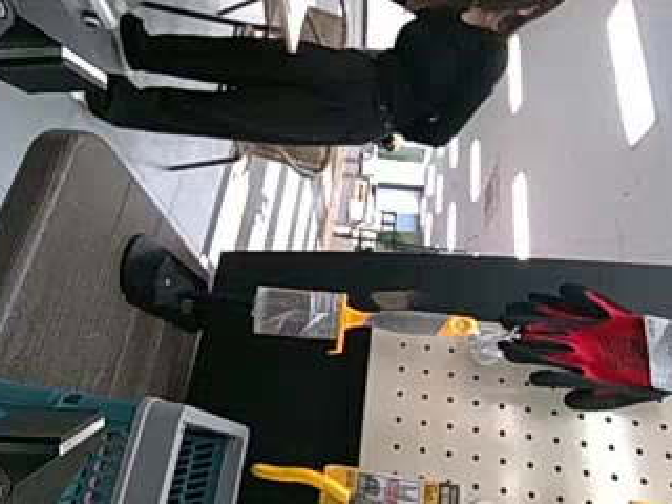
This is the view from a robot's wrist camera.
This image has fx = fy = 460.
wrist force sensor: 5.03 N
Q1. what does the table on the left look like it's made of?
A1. wood or wood-look laminate

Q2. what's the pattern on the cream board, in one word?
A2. holes

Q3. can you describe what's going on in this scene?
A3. the view is turned sideways and shows a pegboard with a black frame, with red and black gloves and a yellow and grey handled tool hanging on it. a teal and grey plastic basket sits on a brown table nearby. someone in black clothes is standing in the background of a bright room with ceiling lights and chairs.

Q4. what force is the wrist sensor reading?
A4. 5.03 N

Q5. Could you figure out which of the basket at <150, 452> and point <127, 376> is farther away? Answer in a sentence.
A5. Given the basket at <150, 452> and point <127, 376>, the farther one from the lens is point <127, 376>.

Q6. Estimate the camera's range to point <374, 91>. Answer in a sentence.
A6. The distance between the camera and point <374, 91> comes out to 129.9 cm.

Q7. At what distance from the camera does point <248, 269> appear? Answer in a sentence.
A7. The estimated depth of point <248, 269> from the camera is 69.8 cm.

